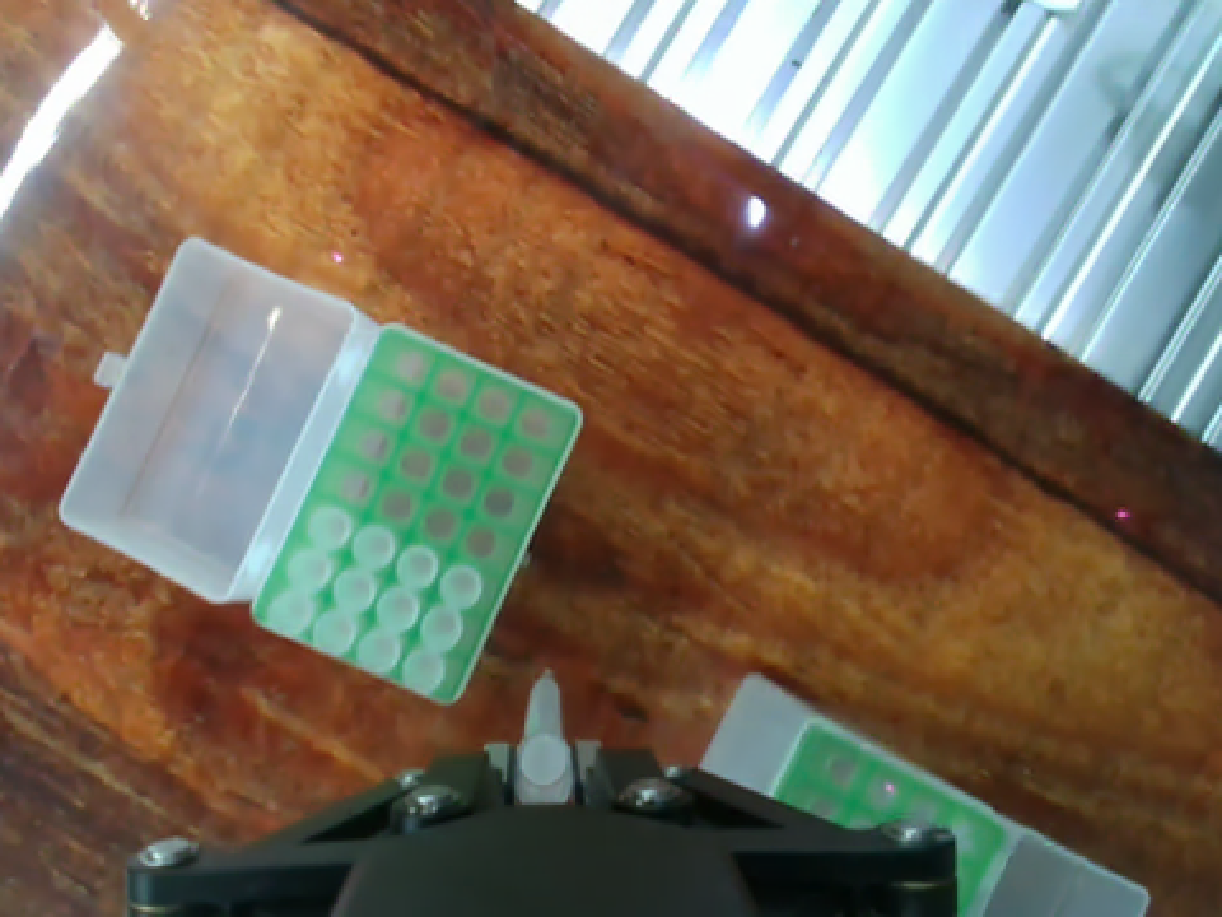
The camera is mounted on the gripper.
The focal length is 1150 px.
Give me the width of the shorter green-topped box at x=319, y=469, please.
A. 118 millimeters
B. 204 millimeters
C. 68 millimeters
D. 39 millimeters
A
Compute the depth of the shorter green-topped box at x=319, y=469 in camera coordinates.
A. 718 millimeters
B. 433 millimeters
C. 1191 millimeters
B
